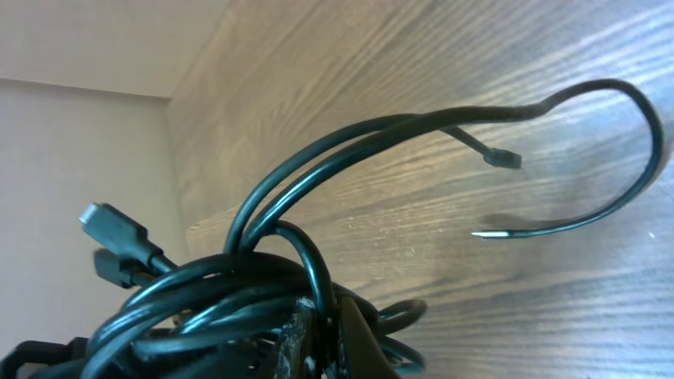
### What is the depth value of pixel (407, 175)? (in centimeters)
36.9 centimeters

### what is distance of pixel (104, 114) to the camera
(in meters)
0.923 meters

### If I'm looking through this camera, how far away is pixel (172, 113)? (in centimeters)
98.5 centimeters

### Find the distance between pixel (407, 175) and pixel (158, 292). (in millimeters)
301 millimeters

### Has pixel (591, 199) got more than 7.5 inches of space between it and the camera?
yep

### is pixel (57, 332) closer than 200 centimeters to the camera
yep

